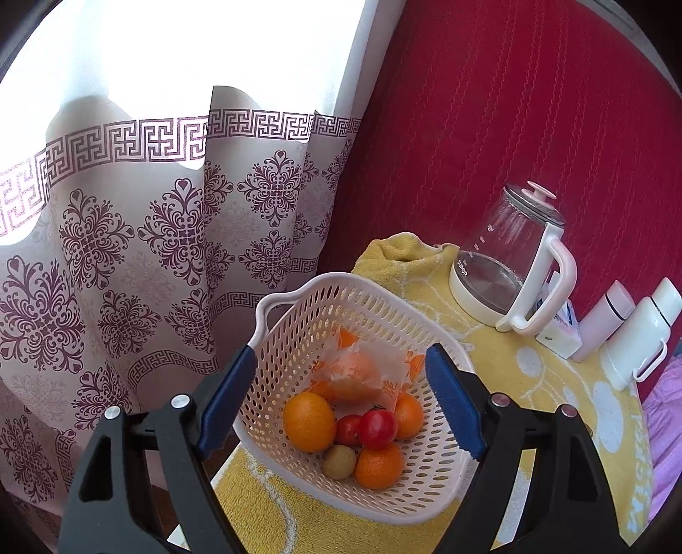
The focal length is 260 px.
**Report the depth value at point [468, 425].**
3 inches.

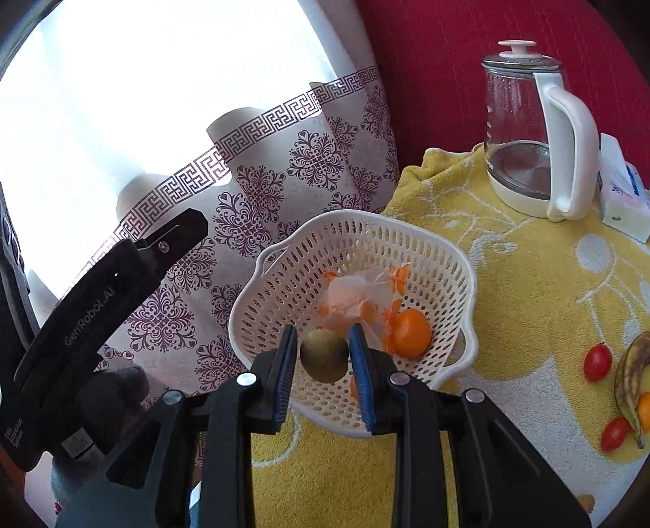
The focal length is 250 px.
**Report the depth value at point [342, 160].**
20 inches.

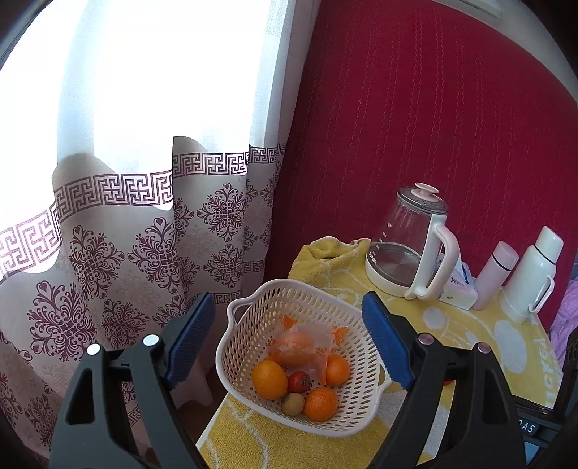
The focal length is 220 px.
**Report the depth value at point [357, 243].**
19 inches.

